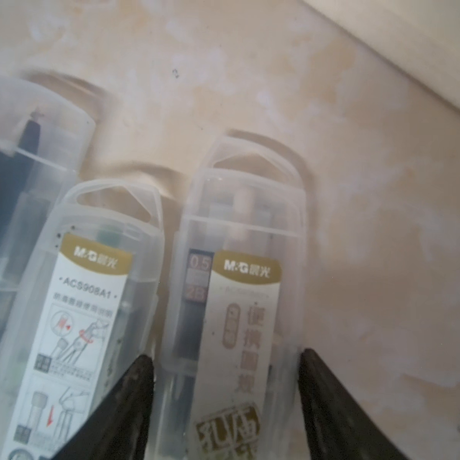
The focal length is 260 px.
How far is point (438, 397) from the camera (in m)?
0.095
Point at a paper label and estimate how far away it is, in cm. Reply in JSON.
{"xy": [52, 408], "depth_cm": 8.5}
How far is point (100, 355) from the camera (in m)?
0.085
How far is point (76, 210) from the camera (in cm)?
9.2
